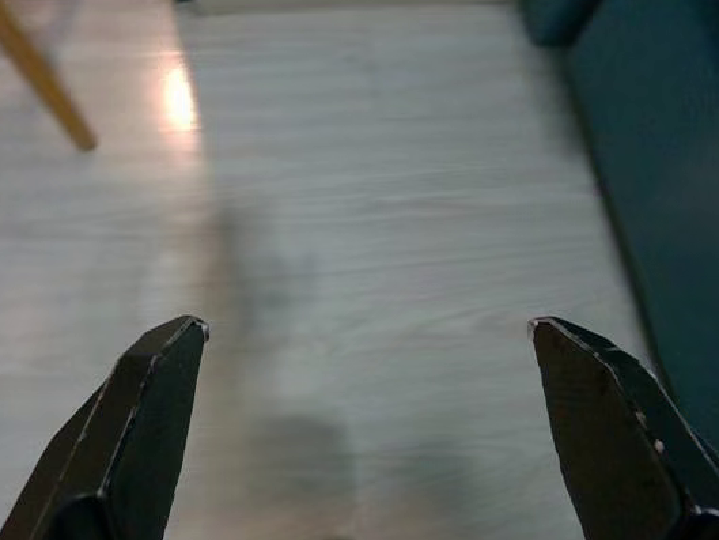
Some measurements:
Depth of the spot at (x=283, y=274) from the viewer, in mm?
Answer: 568 millimetres
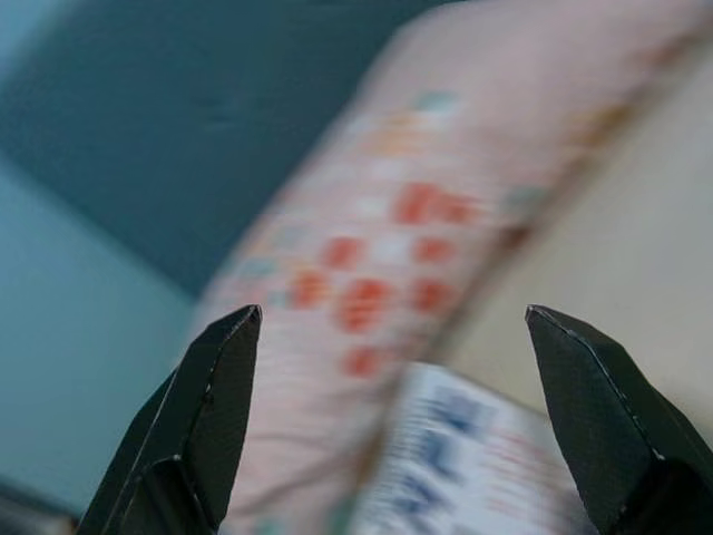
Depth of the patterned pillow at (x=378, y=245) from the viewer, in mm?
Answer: 321 millimetres
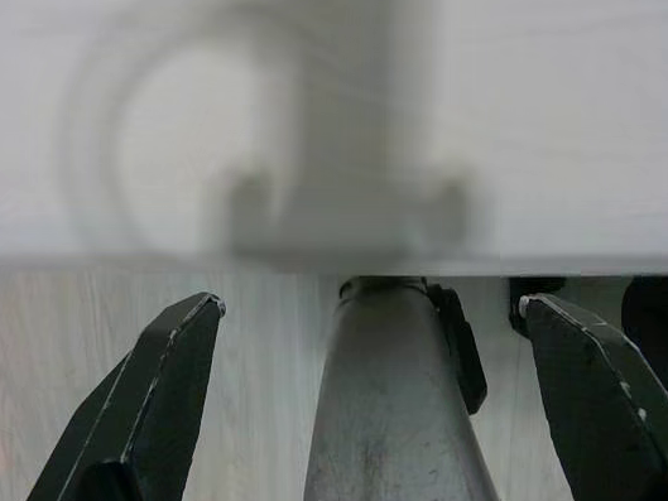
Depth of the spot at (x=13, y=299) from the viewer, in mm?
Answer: 662 millimetres
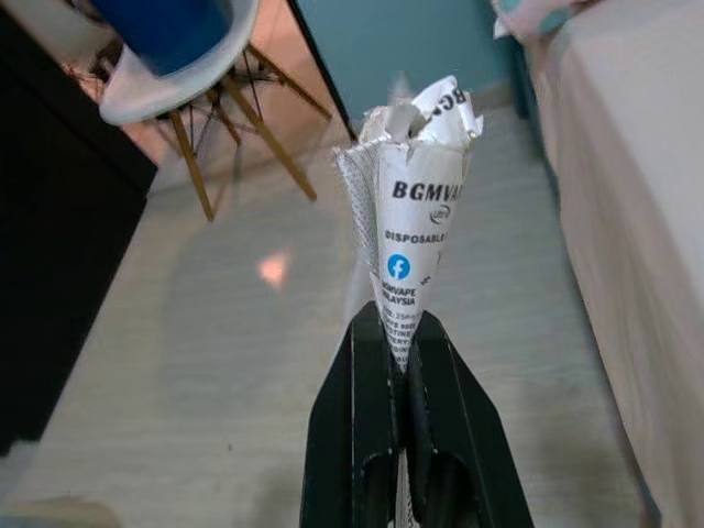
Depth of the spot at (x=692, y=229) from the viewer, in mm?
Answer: 357 millimetres
